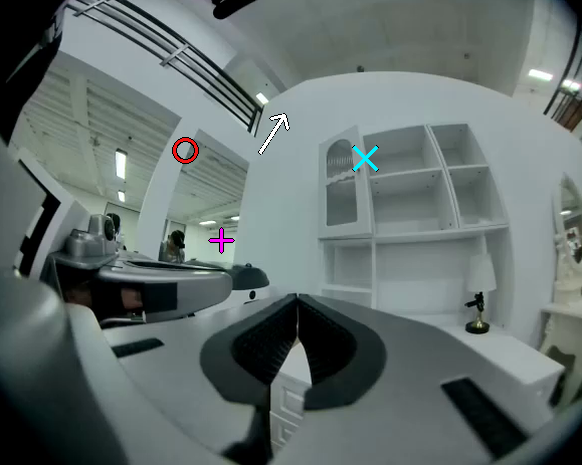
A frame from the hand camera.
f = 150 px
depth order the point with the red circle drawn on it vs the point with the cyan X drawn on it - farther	the point with the red circle drawn on it
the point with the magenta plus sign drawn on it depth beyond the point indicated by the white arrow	15.2 feet
